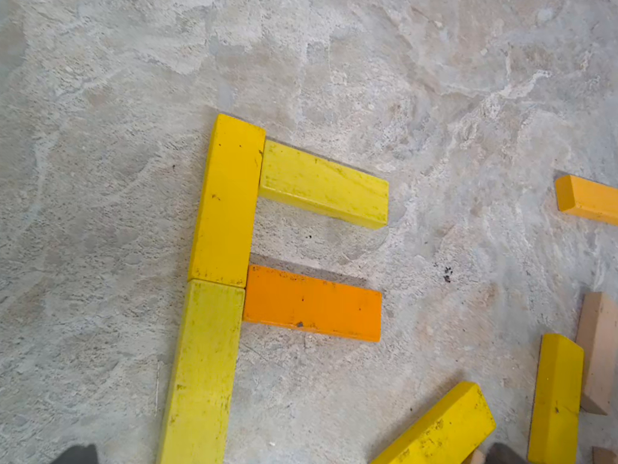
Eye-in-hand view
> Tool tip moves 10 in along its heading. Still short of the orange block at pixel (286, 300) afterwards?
Nope
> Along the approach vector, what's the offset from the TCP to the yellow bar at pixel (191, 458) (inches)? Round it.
2 in
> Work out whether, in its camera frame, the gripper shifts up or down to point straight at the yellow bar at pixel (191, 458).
Down
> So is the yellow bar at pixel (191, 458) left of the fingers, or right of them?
Left
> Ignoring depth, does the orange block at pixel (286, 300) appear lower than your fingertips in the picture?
Nope
